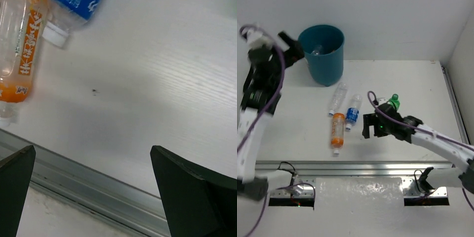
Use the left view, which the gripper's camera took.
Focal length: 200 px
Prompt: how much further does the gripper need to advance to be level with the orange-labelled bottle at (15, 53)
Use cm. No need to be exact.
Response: 15 cm

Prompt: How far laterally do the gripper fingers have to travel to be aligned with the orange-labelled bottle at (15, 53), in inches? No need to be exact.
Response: left 4 in

